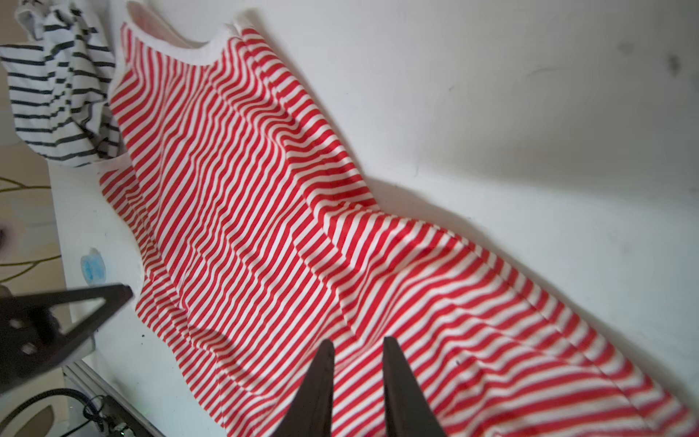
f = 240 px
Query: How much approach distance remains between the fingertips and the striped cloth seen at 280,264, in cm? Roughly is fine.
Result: 12 cm ahead.
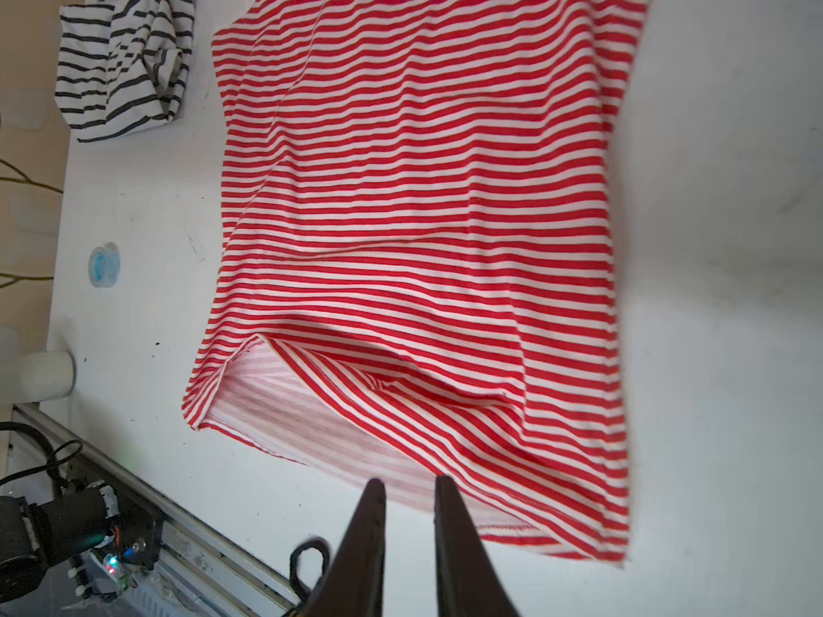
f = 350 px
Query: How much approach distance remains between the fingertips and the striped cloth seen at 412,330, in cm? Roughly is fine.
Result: 17 cm ahead.
